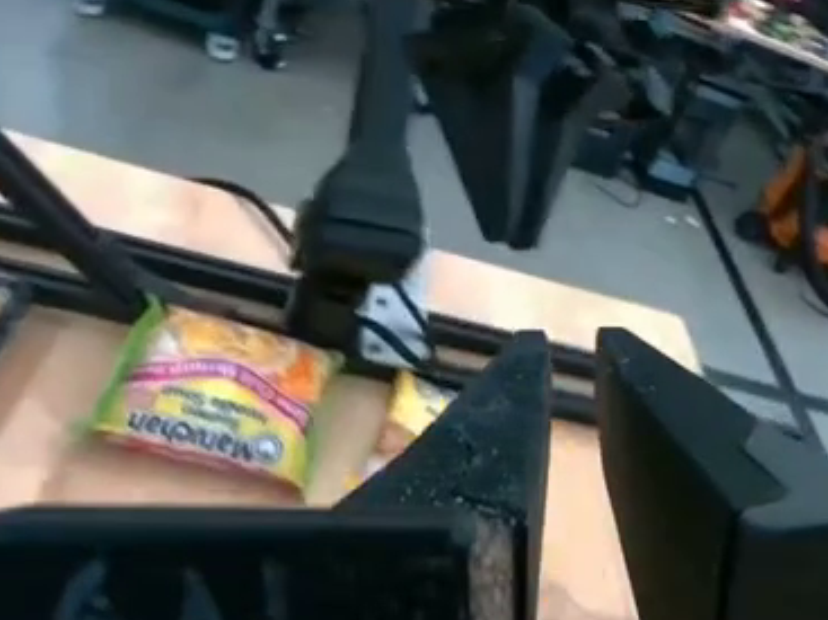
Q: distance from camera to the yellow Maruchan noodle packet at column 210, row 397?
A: 46.4 centimeters
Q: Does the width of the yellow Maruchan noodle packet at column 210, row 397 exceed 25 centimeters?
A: no
